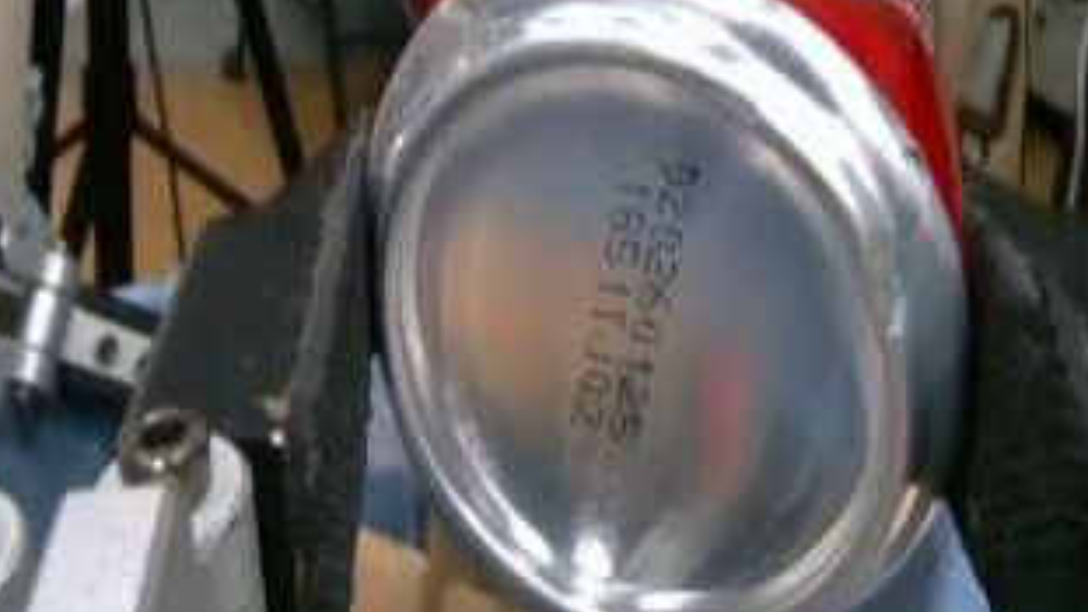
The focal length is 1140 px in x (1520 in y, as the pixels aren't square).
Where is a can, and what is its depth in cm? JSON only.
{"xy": [673, 274], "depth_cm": 11.7}
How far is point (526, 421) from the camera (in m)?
0.126
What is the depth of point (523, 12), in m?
0.114
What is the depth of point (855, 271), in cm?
11.1
